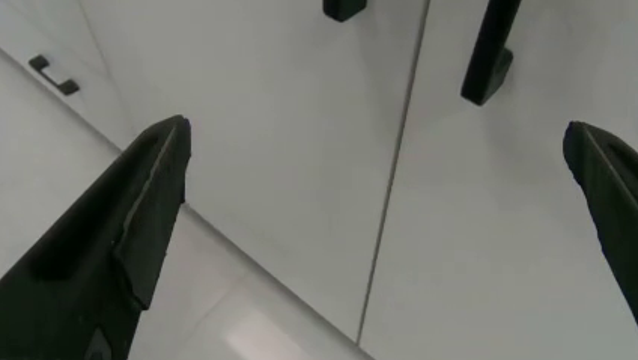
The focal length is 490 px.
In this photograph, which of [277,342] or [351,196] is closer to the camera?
[351,196]

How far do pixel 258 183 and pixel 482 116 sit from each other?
0.262 meters

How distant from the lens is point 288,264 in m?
0.533

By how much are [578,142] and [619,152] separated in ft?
0.043

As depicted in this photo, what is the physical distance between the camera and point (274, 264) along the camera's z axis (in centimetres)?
56.5

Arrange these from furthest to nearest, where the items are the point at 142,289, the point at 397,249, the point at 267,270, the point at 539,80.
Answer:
1. the point at 267,270
2. the point at 397,249
3. the point at 539,80
4. the point at 142,289

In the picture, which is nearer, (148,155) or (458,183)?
(148,155)

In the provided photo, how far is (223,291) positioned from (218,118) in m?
0.412

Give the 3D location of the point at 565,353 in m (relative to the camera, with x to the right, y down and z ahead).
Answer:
(0.152, 0.107, 0.303)

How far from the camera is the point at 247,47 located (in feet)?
1.070

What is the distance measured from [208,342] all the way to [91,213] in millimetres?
675

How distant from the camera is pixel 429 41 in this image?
222 millimetres

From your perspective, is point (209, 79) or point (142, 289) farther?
point (209, 79)

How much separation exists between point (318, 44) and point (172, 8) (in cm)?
14.5

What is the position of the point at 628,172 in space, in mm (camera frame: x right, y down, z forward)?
(64, -2, 99)

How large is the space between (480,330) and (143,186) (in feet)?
1.020

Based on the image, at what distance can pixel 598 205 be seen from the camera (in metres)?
0.107

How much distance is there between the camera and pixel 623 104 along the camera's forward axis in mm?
178

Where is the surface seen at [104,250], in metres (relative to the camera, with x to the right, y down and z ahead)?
(-0.036, 0.012, 0.087)

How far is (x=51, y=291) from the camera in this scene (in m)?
0.079

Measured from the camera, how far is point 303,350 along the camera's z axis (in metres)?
0.715

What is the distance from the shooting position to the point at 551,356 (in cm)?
31.4

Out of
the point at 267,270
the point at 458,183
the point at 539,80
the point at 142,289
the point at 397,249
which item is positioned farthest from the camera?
the point at 267,270
